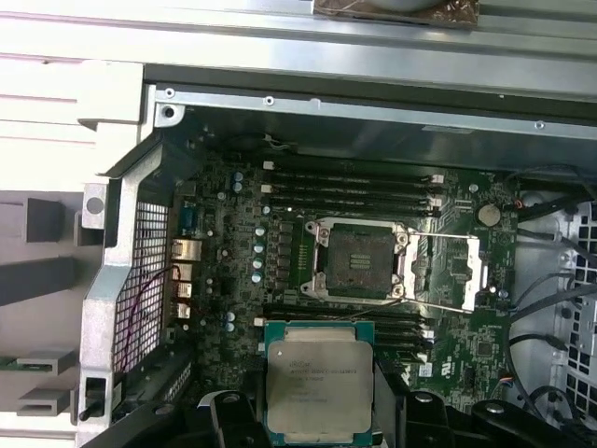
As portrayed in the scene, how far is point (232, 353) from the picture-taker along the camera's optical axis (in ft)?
1.10

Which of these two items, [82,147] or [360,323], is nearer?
[360,323]

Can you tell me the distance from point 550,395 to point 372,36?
0.39 meters

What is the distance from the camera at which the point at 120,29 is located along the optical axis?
0.35 metres

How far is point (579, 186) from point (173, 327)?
1.296ft

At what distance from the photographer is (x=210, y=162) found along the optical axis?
336 mm

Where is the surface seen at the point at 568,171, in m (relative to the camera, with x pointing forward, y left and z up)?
(0.307, -0.228, 0.049)

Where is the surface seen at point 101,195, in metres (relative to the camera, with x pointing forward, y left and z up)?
(0.198, 0.106, 0.018)

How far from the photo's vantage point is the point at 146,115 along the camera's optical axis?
18.5 cm

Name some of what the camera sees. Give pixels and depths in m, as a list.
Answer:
- cpu (320,383): 0.149 m

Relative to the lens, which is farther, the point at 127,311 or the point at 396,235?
the point at 396,235

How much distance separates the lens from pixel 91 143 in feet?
1.15

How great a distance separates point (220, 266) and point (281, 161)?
0.358 feet

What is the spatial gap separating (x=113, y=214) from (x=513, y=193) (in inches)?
12.99

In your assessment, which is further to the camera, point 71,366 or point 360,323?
point 71,366

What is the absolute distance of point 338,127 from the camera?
0.22 m

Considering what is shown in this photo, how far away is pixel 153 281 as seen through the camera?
27.7 cm

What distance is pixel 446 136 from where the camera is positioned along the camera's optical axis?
0.24m
